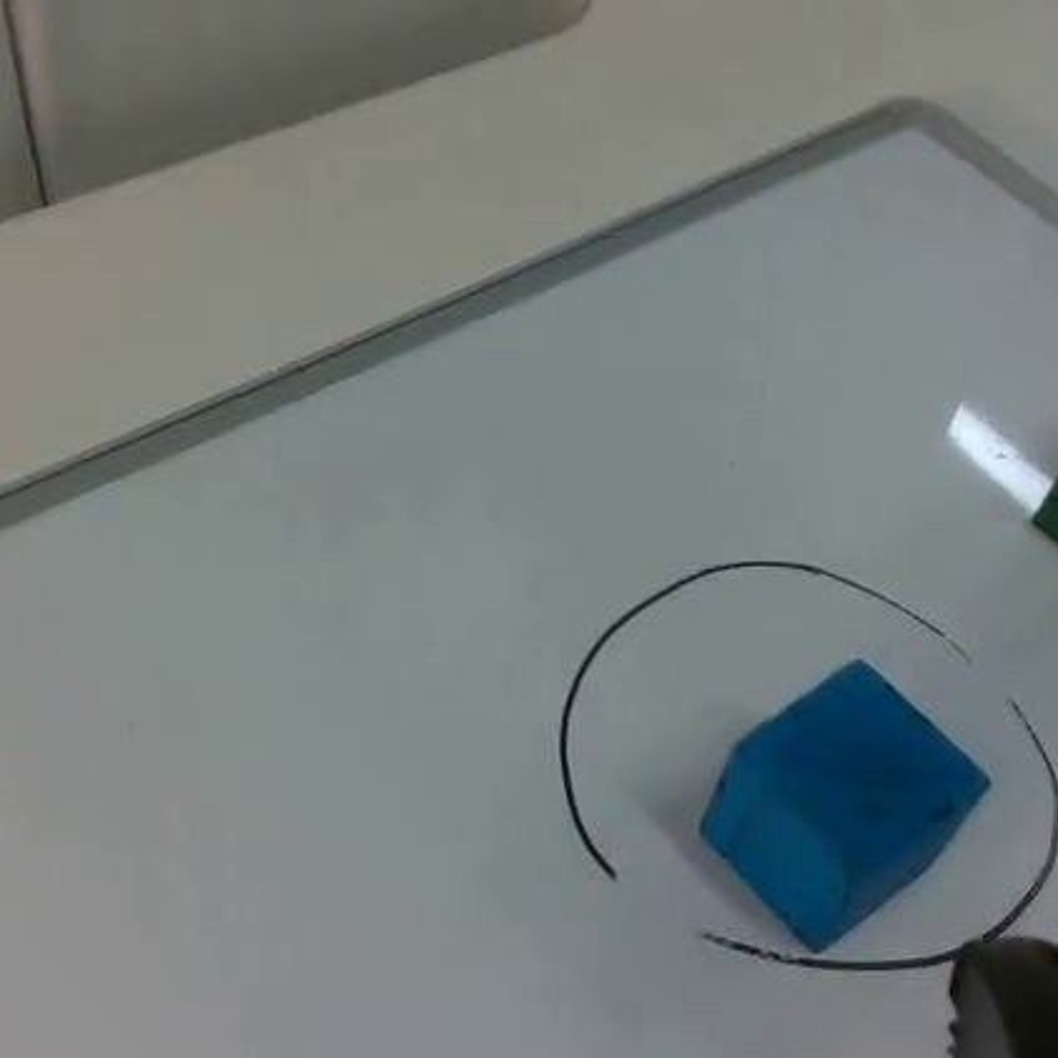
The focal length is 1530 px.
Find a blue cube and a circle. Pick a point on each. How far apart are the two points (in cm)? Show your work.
Blue cube: pixel (838, 801), depth ≈ 39.5 cm
Circle: pixel (738, 638), depth ≈ 48.9 cm
Offset in the image plane ≈ 4.2 cm
Depth offset = 48.9 - 39.5 = 9.4 cm
Total distance = √(offset in the image plane² + depth offset²) = √(4.2² + 9.4²) = 10.3 cm
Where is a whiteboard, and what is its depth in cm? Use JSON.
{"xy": [126, 853], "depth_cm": 43.1}
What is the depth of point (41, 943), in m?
0.414
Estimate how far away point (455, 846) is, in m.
0.439
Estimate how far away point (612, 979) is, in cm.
41.8
